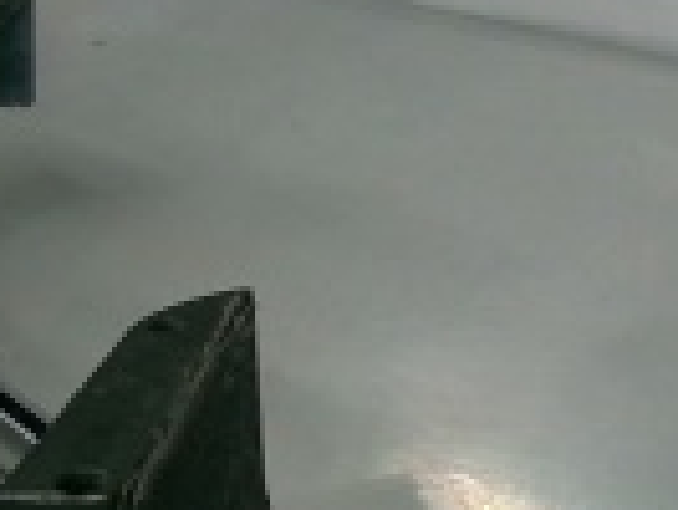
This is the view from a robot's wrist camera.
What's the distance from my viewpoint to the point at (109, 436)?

Estimated at 69 millimetres.

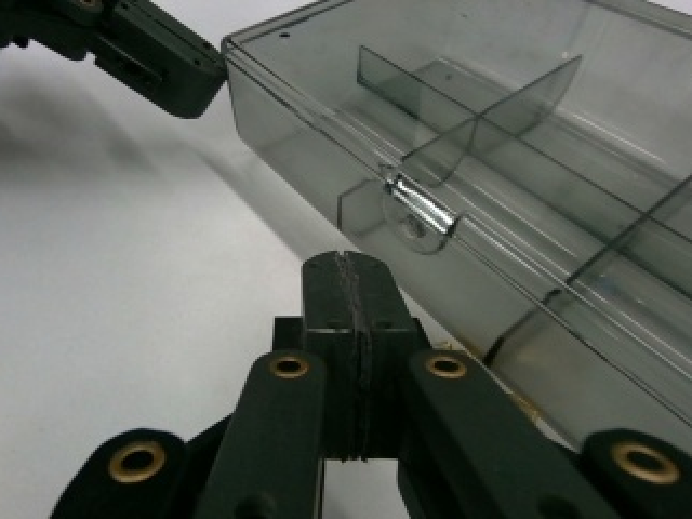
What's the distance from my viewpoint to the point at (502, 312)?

Estimated at 108 millimetres.

